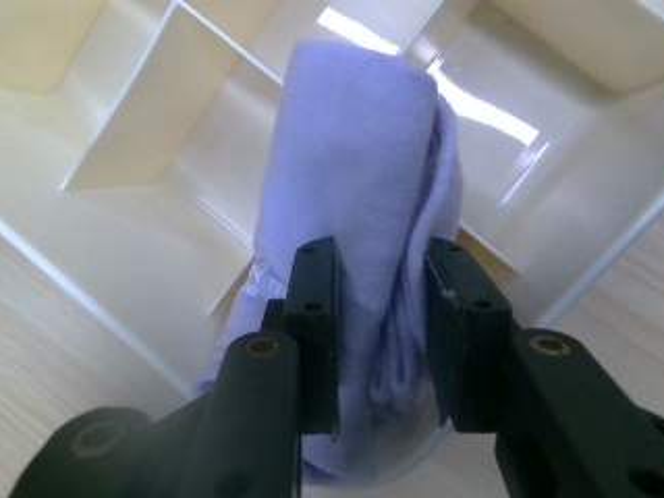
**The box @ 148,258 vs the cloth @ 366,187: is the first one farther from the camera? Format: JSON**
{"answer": true}

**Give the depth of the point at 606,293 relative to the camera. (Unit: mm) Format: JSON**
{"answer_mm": 153}

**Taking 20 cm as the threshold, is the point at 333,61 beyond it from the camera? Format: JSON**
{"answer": false}

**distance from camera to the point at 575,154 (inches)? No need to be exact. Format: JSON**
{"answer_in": 5}

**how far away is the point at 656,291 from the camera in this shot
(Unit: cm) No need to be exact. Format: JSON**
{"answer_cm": 15}

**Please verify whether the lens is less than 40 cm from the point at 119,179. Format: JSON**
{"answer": true}

